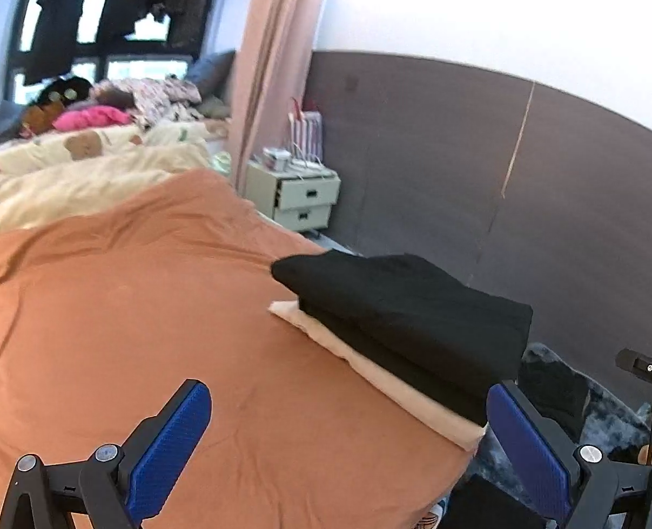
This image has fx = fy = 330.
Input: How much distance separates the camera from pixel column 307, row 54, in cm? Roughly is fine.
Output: 158 cm
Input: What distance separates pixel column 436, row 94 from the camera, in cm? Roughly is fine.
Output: 125 cm
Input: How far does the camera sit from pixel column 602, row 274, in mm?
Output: 920 mm
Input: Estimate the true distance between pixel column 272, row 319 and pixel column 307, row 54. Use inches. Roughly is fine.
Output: 64 in
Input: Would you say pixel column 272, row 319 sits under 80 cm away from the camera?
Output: yes
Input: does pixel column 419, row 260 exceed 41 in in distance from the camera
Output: no
